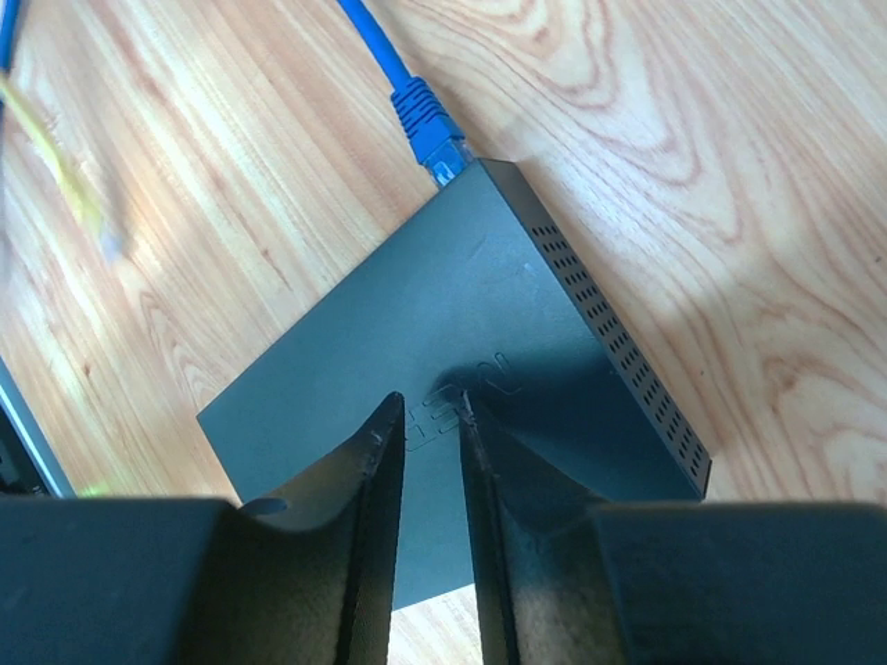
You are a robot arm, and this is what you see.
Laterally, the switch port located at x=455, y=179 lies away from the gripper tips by 0.6 centimeters right.
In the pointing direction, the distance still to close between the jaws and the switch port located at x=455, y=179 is 3.7 centimeters.
